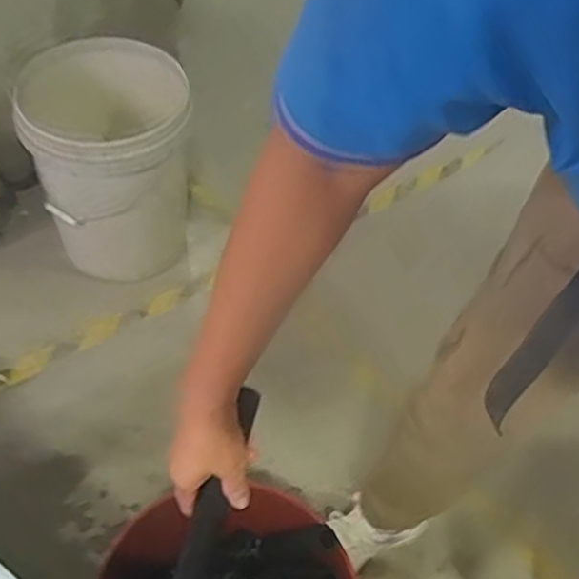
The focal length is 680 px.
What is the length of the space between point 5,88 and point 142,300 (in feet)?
1.596

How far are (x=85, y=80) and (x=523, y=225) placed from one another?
1.012 m

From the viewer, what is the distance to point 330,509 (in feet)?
4.008

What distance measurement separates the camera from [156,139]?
49.89 inches

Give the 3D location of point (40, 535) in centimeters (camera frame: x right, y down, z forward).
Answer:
(-43.4, 42.8, 111.3)

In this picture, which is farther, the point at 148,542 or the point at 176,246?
the point at 176,246

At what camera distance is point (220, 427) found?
559 mm

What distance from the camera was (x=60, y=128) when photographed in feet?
4.452

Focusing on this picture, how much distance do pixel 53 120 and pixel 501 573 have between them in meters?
1.184

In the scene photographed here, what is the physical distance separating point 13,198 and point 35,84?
336mm

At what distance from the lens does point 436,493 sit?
2.862 ft

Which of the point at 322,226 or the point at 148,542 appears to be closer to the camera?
the point at 322,226

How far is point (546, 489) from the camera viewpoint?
4.088ft

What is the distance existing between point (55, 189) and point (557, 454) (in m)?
1.077

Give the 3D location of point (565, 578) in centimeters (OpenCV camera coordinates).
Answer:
(48.3, 50.8, 115.6)

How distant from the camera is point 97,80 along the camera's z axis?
137.6 cm

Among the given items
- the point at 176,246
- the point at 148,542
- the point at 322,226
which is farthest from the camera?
the point at 176,246

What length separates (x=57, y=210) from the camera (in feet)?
4.509

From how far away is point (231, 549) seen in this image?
0.884m

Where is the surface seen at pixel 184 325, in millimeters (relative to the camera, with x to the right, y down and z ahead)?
(-225, 80, 1439)

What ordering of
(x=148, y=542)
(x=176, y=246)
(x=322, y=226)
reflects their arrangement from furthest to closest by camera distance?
1. (x=176, y=246)
2. (x=148, y=542)
3. (x=322, y=226)

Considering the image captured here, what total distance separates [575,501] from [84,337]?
1015 mm
